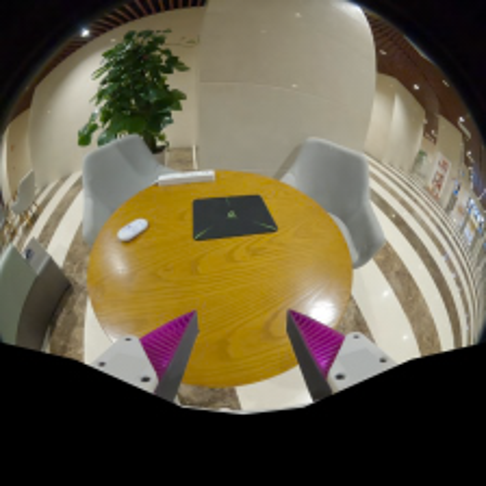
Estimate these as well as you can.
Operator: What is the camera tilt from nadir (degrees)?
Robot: 45 degrees
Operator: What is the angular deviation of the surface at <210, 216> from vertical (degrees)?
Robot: 89 degrees
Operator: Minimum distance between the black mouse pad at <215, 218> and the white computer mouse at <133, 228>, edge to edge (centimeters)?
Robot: 14 cm
